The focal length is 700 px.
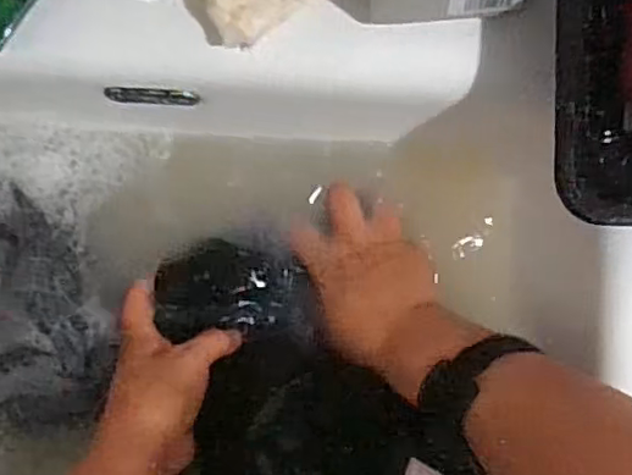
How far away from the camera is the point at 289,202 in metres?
0.504

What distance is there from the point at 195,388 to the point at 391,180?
0.189 meters

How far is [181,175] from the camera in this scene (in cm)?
50.7

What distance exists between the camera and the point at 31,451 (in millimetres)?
495

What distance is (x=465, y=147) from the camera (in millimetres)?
464

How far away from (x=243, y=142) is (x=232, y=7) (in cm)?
11.0

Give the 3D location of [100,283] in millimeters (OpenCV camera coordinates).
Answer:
(-134, 34, 501)

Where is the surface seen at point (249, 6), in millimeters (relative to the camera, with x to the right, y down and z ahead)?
(-30, -120, 411)

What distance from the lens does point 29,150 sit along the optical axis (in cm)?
51.2

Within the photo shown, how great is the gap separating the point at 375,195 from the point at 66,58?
209mm

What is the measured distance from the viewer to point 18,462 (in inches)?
19.42

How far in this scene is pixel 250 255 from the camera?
1.668ft

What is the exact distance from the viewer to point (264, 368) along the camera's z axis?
0.501m

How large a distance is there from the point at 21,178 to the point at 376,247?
23.1cm

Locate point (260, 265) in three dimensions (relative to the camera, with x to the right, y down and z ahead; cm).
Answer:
(-3.4, 2.2, 50.8)

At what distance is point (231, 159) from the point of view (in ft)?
1.657
